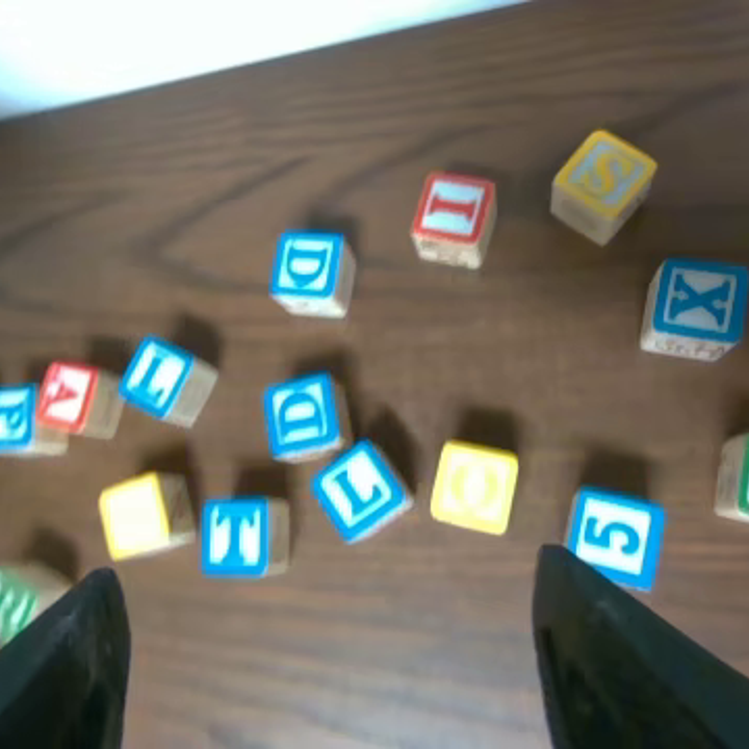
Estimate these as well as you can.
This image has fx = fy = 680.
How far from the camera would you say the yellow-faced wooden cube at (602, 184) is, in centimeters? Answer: 27.6 cm
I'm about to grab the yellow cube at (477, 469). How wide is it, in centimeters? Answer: 3.0 cm
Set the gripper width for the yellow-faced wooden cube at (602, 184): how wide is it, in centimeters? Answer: 3.3 cm
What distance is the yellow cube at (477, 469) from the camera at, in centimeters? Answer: 26.7 cm
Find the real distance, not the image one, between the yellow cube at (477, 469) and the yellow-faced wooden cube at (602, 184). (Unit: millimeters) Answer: 128 mm
